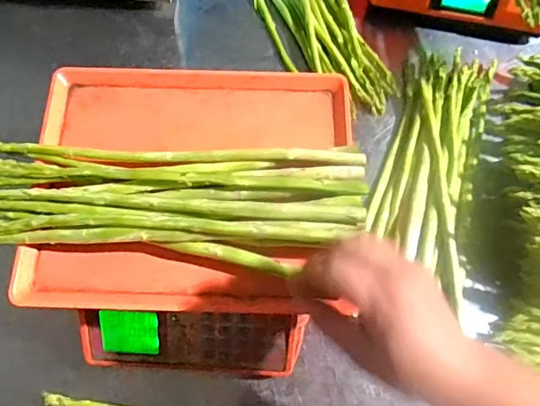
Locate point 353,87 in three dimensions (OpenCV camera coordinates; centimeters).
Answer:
(10.5, -14.6, 61.0)

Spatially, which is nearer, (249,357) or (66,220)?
(66,220)

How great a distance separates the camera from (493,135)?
0.60 m

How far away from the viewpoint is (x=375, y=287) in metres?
0.30

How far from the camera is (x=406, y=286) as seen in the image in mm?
303

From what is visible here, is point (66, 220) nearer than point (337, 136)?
Yes

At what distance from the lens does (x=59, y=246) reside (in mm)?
412

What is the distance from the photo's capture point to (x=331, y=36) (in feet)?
2.08

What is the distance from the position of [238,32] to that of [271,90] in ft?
0.70

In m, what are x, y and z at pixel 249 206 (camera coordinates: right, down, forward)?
(-0.018, 0.003, 0.404)

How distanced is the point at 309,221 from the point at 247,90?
0.529ft

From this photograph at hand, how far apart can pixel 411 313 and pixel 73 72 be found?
1.275 feet

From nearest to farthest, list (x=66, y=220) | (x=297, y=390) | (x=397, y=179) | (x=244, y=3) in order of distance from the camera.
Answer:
1. (x=66, y=220)
2. (x=297, y=390)
3. (x=397, y=179)
4. (x=244, y=3)

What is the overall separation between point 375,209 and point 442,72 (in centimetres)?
20.5

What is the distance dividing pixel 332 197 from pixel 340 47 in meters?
0.29

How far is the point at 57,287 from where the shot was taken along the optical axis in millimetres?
414

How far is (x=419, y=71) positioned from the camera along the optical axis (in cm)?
61.9

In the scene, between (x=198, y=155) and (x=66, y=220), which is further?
(x=198, y=155)

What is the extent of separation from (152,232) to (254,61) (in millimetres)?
328

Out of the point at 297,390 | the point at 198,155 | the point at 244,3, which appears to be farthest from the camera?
the point at 244,3

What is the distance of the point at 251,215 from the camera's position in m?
0.40

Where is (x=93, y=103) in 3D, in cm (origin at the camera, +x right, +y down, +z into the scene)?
(-17.9, -10.0, 47.6)

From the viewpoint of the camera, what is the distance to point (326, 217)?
0.40m
